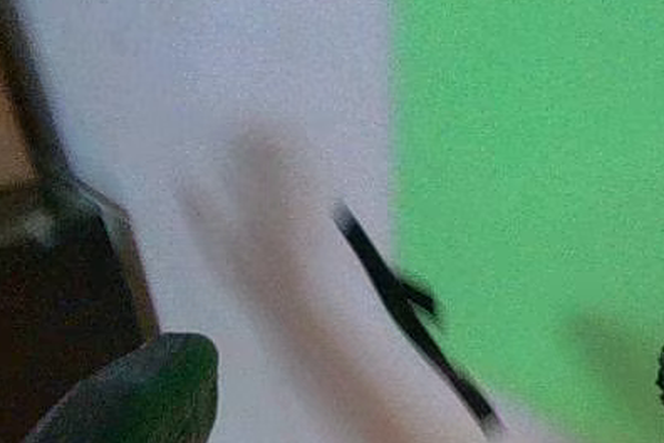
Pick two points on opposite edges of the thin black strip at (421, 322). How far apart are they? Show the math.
Physical size ≈ 13.1 cm
Opposite edges: (342, 203), (495, 432)
Apparent size = sqrt((495 - 342)^2 + (432 - 203)^2) = 275 px
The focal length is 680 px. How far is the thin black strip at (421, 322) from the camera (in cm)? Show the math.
Depth = focal length * physical size / apparent size = 680 * 13.1 / 275 = 32.4 cm
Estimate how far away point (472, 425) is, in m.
0.329
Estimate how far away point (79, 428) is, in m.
0.071
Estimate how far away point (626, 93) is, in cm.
19.7
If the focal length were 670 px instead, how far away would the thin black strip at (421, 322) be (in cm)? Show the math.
Depth = focal length * physical size / apparent size = 670 * 13.1 / 275 = 31.9 cm
